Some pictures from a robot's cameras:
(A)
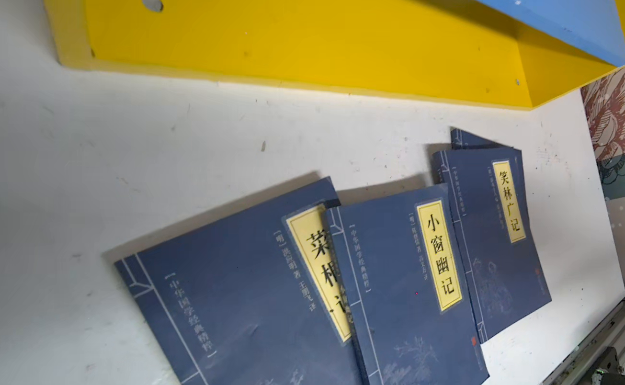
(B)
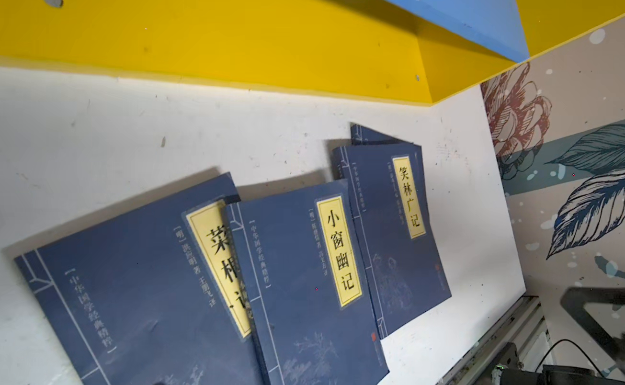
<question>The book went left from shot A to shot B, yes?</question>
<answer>Yes.</answer>
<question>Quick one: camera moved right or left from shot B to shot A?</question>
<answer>Left.</answer>
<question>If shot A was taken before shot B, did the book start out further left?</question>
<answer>No.</answer>
